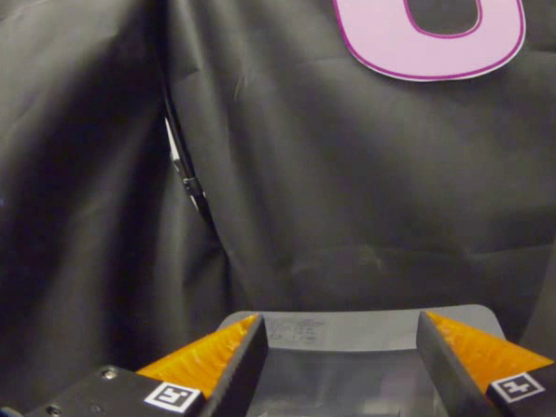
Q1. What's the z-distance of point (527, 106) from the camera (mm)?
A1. Approx. 241 millimeters

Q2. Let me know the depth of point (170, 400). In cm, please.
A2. Approx. 7.2 centimeters

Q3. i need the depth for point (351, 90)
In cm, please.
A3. Approx. 32.9 centimeters

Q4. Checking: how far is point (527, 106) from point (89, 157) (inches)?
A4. Approx. 21.6 inches

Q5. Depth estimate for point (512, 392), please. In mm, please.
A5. Approx. 53 millimeters

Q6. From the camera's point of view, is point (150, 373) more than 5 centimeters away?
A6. Yes

